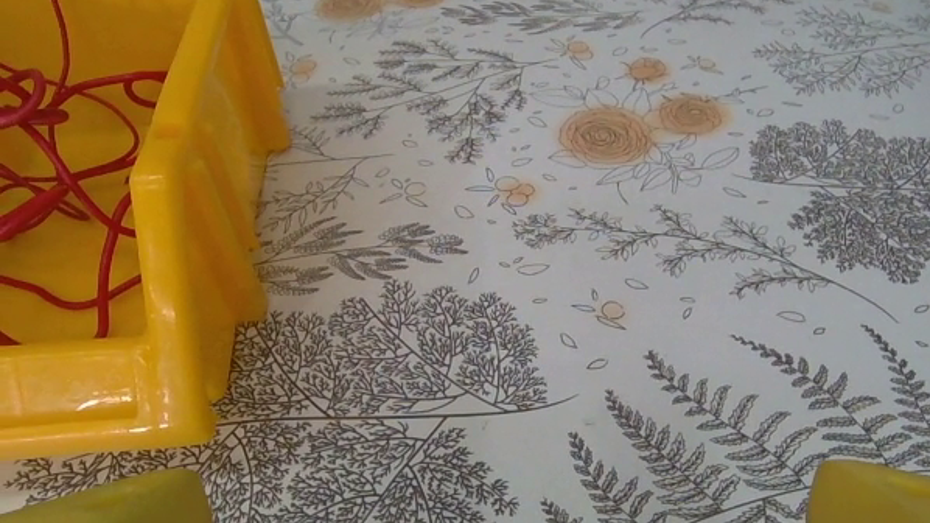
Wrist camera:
From the tips of the fingers, how far forward along the approach axis is the yellow bin @ (195, 171)?
7.6 centimeters
What lateral offset do the fingertips have to make up to be aligned with the yellow bin @ (195, 171)?
left 7.6 centimeters
